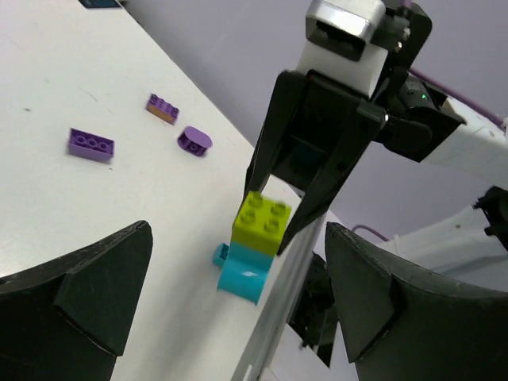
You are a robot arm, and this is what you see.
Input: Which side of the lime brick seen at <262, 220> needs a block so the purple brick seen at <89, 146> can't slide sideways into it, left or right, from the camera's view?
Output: Left
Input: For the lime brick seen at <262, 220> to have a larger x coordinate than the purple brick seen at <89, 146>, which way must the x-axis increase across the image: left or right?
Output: Right
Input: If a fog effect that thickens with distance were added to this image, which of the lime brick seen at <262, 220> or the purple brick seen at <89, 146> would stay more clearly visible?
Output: The lime brick
